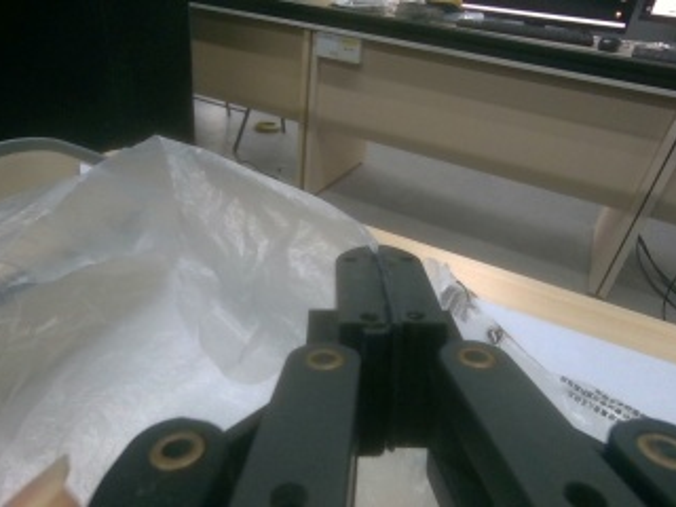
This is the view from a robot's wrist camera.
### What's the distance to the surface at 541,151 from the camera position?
1.486 m, roughly.

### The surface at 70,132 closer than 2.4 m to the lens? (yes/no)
Yes.

